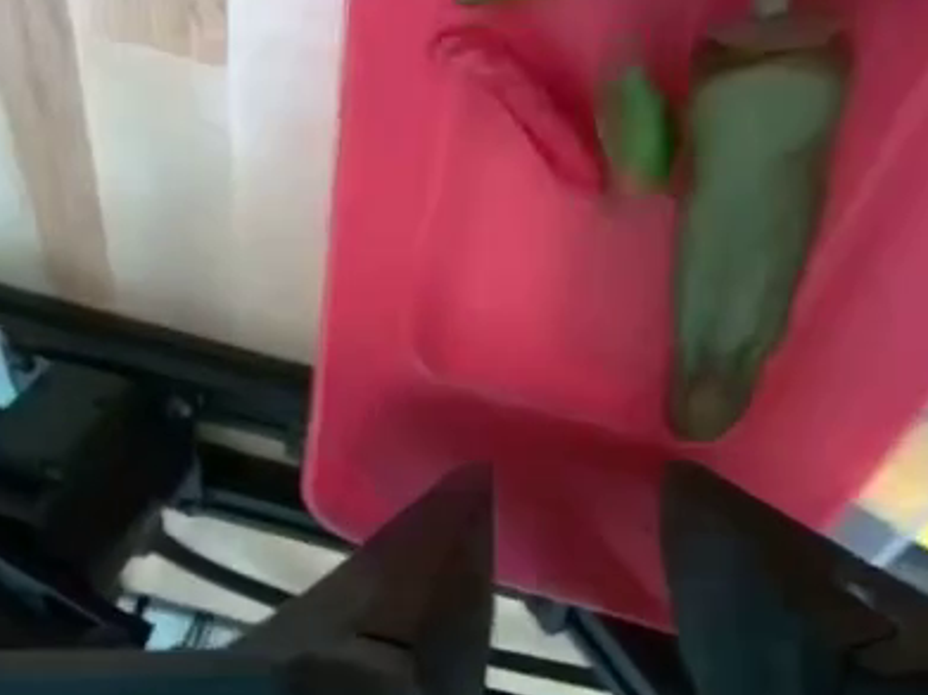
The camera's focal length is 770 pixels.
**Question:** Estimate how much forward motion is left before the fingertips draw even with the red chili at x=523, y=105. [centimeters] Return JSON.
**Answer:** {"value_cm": 9.6}

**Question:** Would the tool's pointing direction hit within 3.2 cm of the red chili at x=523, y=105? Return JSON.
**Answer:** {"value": false}

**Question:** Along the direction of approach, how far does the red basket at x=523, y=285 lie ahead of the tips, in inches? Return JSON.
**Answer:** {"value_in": 5.0}

